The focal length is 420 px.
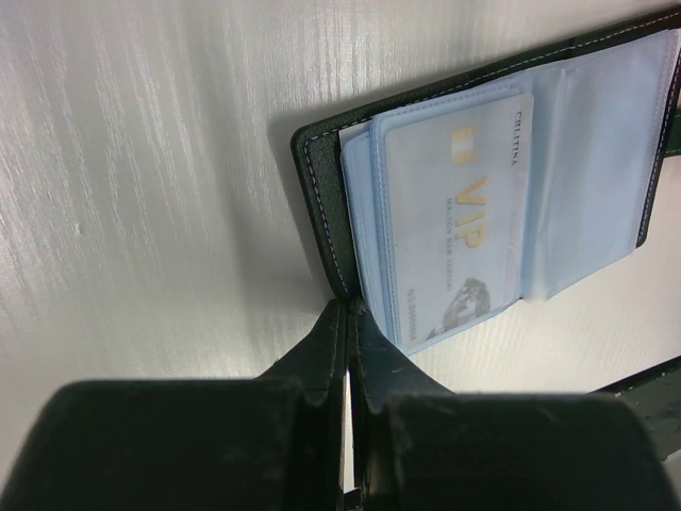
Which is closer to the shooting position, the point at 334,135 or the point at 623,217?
the point at 334,135

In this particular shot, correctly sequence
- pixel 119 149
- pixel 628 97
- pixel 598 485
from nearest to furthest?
1. pixel 598 485
2. pixel 119 149
3. pixel 628 97

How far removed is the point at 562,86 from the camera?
13.3cm

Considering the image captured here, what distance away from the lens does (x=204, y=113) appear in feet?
0.349

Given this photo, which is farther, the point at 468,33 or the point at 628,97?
the point at 628,97

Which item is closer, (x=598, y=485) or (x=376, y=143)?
(x=598, y=485)

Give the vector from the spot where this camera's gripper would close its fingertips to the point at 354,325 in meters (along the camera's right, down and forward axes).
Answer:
(0.001, 0.000, -0.036)

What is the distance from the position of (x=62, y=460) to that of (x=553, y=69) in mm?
152

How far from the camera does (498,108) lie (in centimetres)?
12.7

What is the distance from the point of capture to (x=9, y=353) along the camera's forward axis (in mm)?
113

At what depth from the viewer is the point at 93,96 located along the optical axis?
3.75 inches

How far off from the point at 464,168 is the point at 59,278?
12.1cm

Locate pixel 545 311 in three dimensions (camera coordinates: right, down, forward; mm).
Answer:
(98, 27, 204)

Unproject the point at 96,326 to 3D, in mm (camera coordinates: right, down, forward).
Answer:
(-73, 20, 120)

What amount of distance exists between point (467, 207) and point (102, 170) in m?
0.108

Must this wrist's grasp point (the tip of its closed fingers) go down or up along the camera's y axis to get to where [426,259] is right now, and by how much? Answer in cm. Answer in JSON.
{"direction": "up", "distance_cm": 1.8}

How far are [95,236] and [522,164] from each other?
133 mm

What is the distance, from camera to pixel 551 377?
0.772 feet

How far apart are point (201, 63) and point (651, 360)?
32.1 cm

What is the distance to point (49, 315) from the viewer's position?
11.3cm

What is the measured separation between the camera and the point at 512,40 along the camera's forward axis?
0.430 feet

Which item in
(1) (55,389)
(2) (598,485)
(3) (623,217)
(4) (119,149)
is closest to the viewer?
(2) (598,485)

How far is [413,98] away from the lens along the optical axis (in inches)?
4.77

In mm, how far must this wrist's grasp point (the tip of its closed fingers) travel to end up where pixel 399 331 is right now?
21

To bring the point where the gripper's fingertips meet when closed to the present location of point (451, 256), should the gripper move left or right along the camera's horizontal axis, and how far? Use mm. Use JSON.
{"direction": "right", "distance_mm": 36}

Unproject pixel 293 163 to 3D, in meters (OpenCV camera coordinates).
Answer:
(-0.015, -0.027, 0.121)

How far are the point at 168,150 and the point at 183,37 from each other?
2.7cm
